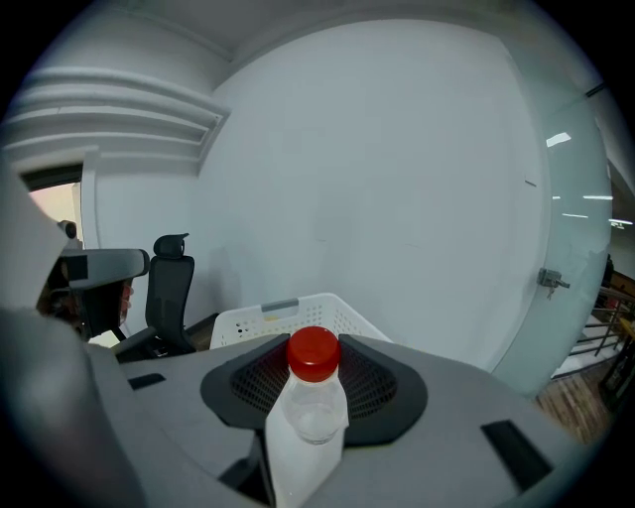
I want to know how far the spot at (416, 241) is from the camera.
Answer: about 22.9 in
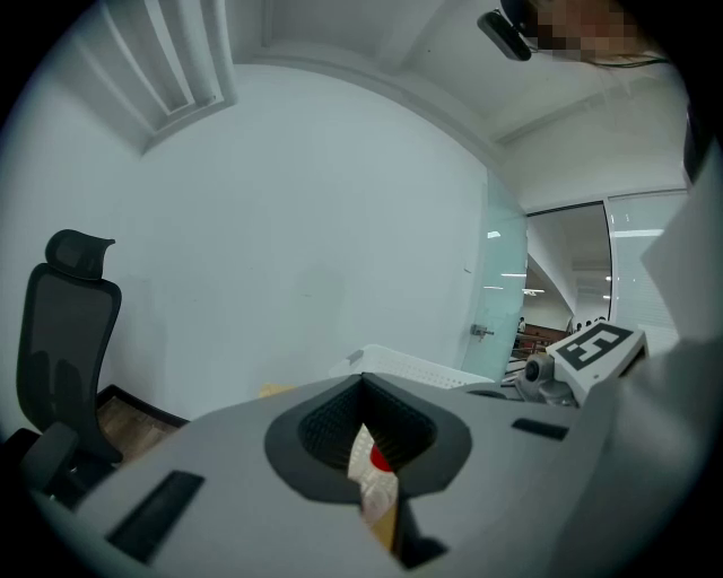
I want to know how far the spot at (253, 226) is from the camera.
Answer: about 27.0 in
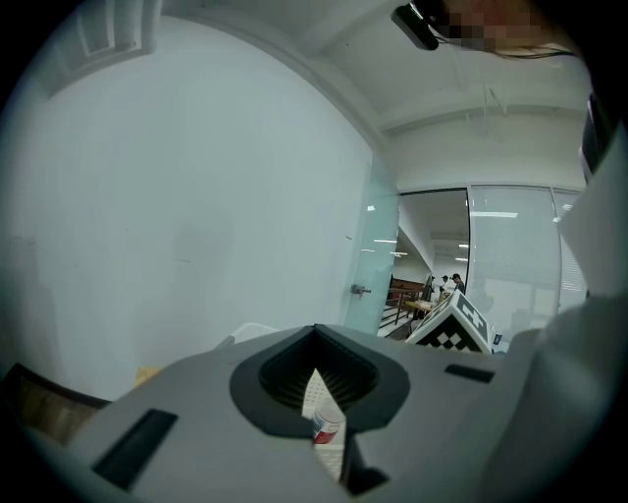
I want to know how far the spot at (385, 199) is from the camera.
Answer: about 59.2 in
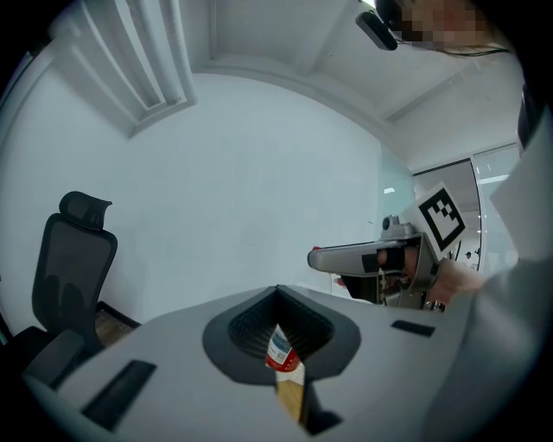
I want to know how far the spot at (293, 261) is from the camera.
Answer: about 35.8 in
